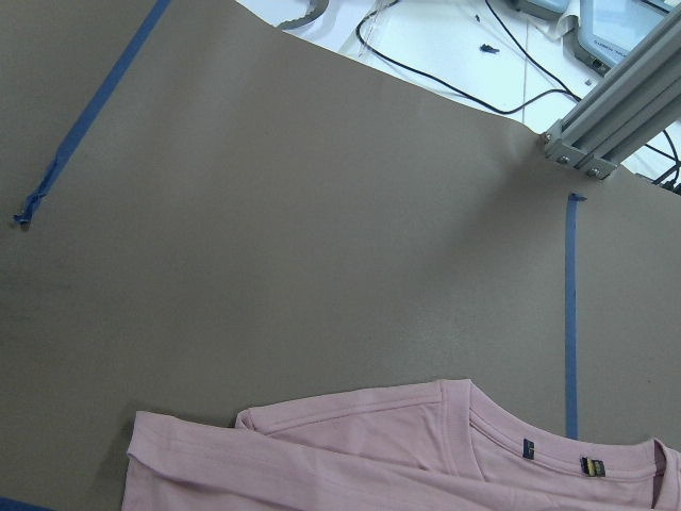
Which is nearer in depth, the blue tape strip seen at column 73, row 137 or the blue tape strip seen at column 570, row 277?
The blue tape strip seen at column 73, row 137.

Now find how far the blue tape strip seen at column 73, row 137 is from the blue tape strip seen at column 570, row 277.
39.9 centimetres.

